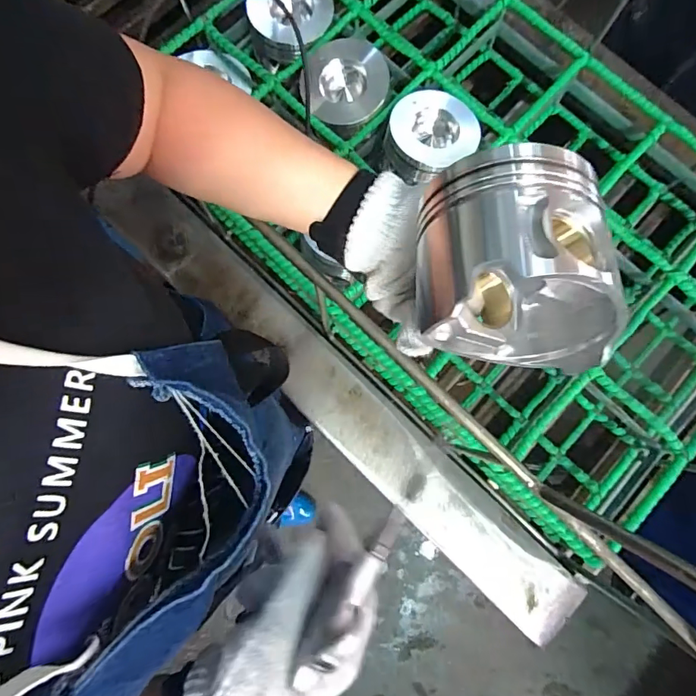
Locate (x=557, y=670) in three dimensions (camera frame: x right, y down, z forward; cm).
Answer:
(53.0, 81.2, 120.1)

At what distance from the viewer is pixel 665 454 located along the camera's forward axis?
0.54m

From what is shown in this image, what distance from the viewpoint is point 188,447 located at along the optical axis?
10.19 inches

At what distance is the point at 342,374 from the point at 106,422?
38.8cm

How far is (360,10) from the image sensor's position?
576 mm

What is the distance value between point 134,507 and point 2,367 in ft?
0.31

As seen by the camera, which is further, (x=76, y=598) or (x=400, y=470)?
(x=400, y=470)

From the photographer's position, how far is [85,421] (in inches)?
7.81

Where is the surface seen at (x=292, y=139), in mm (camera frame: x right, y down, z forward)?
(-41, -156, 338)

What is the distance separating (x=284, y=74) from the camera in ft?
1.88

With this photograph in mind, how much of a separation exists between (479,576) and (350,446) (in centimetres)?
21.4

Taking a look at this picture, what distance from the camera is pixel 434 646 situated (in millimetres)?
1226

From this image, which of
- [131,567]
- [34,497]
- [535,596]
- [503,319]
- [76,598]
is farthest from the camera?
[535,596]

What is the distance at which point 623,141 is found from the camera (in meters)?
0.62

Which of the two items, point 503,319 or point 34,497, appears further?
point 503,319

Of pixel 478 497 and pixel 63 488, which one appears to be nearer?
pixel 63 488

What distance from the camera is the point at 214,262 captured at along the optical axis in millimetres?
603

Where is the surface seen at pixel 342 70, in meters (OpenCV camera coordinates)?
(-0.007, -0.357, 0.576)

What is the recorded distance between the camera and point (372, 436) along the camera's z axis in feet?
1.87

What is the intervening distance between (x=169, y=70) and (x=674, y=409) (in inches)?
26.24

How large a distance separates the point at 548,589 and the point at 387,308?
424 mm

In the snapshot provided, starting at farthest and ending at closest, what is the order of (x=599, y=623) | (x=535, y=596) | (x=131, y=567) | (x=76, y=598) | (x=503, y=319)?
(x=599, y=623)
(x=535, y=596)
(x=503, y=319)
(x=131, y=567)
(x=76, y=598)

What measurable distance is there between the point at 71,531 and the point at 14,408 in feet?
0.20
